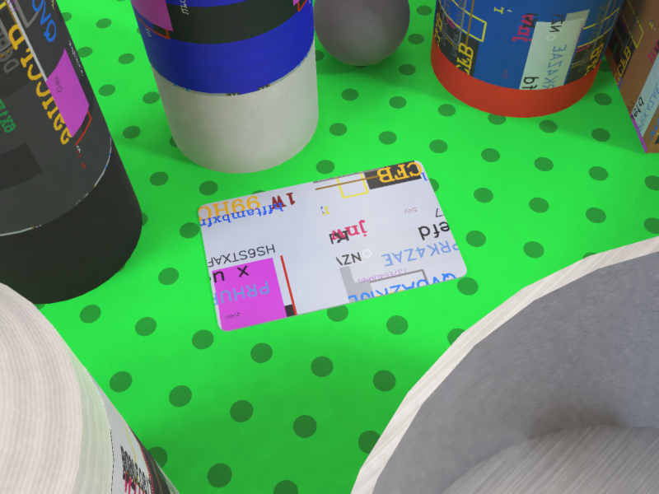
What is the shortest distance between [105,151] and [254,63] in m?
0.054

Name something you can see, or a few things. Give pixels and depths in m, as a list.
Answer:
- card [326, 244]: 0.248 m

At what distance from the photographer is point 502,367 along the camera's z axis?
0.471ft

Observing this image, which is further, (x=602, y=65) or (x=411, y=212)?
(x=602, y=65)

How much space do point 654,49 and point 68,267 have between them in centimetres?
21.8

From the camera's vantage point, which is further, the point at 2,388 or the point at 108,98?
the point at 108,98

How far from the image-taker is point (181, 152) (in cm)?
27.6

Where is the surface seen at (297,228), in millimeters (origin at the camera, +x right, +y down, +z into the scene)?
(-11, -7, 252)

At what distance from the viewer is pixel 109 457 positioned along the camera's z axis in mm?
112

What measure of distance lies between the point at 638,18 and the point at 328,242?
0.146 metres

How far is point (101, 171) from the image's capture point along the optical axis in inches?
8.52

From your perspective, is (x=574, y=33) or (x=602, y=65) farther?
(x=602, y=65)

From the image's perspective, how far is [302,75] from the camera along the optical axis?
0.813ft

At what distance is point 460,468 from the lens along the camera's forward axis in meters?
0.188

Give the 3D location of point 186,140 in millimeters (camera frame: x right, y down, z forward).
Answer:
(-53, -40, 263)

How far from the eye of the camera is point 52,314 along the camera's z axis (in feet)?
0.775

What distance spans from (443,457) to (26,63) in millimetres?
138

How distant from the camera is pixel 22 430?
92 millimetres
